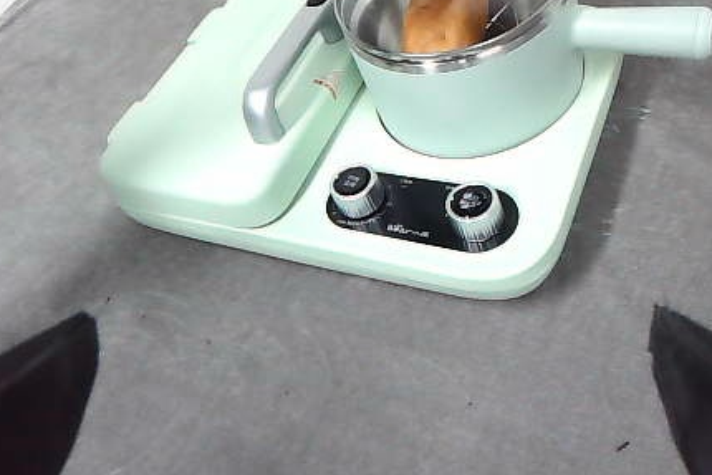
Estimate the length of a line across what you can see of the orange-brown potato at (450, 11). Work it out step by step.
Physical size ≈ 5.6 cm
Edge pixels: (404, 21), (487, 4)
Size in the image = √((487 - 404)² + (21 - 4)²) = 85 px
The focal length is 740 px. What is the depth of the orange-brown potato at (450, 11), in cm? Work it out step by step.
Distance = focal length · physical size / size in the image = 740 · 5.6 / 85 = 48.8 cm
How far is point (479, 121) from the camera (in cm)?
48.1
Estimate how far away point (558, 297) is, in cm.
47.8
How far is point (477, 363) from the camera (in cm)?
46.3
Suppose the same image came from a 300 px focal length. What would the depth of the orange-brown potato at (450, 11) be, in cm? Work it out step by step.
Distance = focal length · physical size / size in the image = 300 · 5.6 / 85 = 19.8 cm
